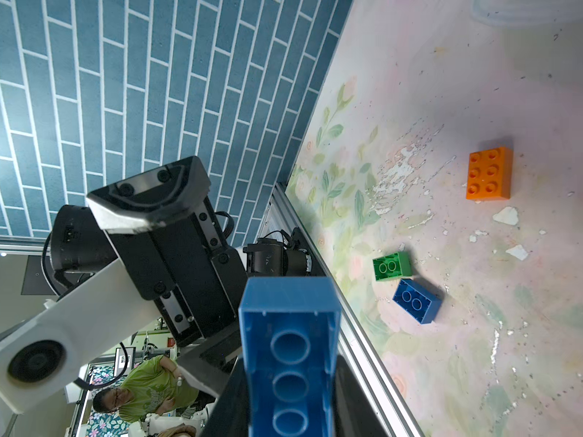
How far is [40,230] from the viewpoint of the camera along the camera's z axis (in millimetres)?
626

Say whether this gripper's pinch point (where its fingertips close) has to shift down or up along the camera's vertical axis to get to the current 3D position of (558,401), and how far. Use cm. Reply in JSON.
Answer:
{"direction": "down", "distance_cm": 9.3}

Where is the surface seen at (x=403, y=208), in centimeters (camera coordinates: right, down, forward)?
(16.6, -1.3, 37.0)

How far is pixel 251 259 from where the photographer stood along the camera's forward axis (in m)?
0.50

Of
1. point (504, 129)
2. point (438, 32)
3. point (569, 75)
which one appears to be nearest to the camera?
point (569, 75)

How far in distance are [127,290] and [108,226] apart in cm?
4.6

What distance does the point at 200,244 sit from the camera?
0.509 feet

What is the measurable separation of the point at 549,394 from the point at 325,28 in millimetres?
682

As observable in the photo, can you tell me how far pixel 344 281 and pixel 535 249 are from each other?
0.888 feet

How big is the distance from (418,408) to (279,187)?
1.872ft

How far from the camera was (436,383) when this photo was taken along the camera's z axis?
0.987ft

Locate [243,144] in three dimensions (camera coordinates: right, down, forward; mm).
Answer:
(-130, -187, 673)

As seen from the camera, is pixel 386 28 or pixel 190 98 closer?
pixel 386 28

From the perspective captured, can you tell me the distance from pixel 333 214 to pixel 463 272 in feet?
0.84

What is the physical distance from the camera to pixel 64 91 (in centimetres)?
49.6

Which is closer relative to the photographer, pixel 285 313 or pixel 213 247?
pixel 285 313

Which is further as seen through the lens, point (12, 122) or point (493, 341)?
point (12, 122)

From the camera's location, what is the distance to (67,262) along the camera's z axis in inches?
6.68

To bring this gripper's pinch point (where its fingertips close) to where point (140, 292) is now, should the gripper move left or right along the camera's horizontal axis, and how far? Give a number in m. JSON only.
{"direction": "left", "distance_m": 0.083}

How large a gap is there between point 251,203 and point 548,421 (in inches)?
27.41

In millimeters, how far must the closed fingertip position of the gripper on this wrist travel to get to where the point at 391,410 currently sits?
354

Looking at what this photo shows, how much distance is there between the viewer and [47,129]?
0.52 metres

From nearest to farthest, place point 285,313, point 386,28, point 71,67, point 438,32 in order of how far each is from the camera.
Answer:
point 285,313 → point 438,32 → point 386,28 → point 71,67

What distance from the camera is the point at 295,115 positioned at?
67.2 cm

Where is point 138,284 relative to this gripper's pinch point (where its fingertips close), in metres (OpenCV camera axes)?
(-0.084, -0.019, 0.041)

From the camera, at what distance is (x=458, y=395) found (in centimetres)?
27.9

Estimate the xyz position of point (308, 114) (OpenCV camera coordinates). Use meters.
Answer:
(0.046, -0.263, 0.681)
